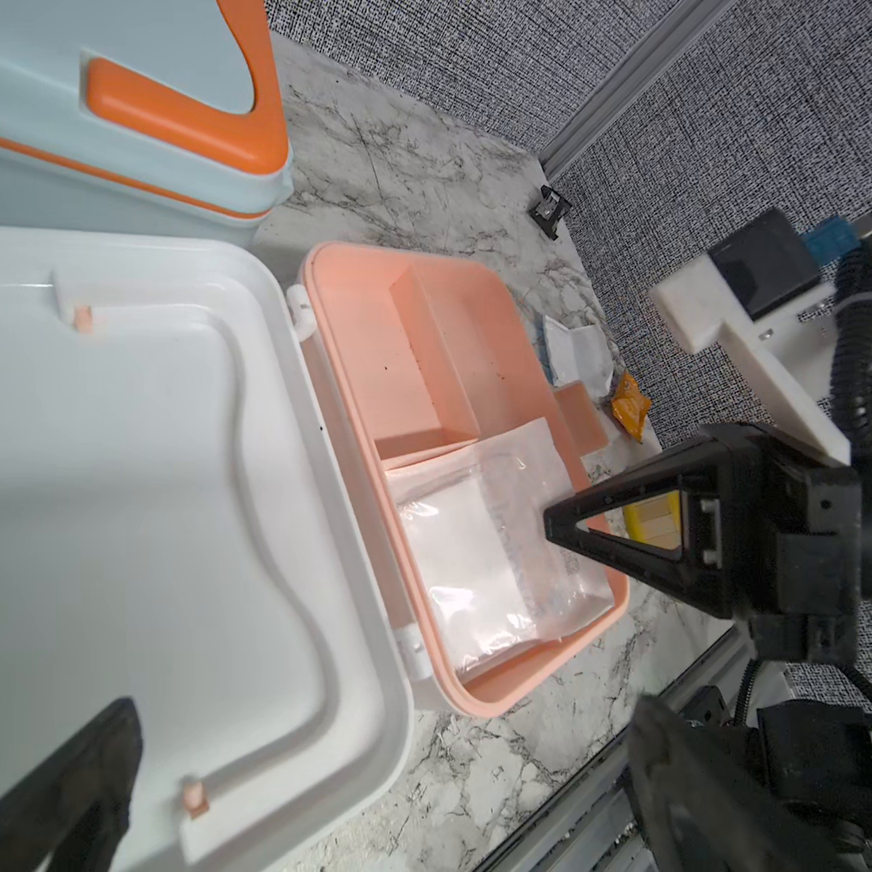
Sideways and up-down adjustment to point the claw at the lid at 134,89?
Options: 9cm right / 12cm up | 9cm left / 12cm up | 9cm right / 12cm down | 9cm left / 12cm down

9cm left / 12cm up

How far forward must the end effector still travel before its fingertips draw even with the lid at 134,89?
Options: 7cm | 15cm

15cm

